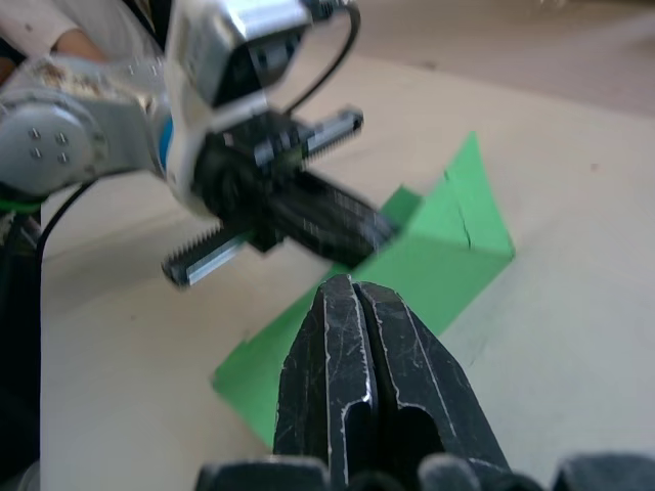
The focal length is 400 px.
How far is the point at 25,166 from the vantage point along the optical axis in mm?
213

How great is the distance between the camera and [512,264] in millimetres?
177

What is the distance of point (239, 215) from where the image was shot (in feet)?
0.599

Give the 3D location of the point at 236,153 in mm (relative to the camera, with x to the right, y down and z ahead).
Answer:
(-38, -37, 169)

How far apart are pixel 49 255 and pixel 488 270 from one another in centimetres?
31.6

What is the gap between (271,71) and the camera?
0.149m

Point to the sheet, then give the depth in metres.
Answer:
(454, 246), 0.174 metres

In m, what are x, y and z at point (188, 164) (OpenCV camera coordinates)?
(-0.063, -0.035, 0.181)

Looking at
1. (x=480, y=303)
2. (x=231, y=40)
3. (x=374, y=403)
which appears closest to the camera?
(x=374, y=403)

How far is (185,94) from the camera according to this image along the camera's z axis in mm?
156

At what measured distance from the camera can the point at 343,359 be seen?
64 millimetres

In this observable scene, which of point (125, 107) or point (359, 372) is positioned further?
point (125, 107)

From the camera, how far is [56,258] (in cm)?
30.3

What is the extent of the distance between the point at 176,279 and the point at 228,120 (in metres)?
0.072

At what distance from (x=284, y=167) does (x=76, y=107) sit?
0.117 meters

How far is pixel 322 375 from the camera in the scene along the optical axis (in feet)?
0.203

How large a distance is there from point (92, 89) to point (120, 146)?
30mm

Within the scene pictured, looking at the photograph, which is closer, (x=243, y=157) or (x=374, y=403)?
(x=374, y=403)
